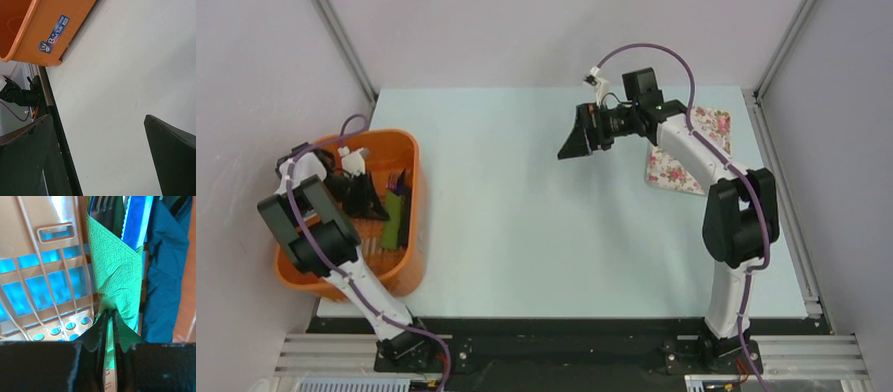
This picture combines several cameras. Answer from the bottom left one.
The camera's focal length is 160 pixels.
[INFO] the dark teal sheet seen at (x=165, y=270) vs the olive-green paper napkin seen at (x=117, y=277) depth delta: 2.2 cm.
[INFO] depth of the blue handle seen at (x=137, y=218): 11.1 cm.
[INFO] larger camera distance point (x=177, y=341) or point (x=129, y=306): Point (x=177, y=341).
[INFO] sensor-to-point (x=79, y=250) distance: 13.7 cm.
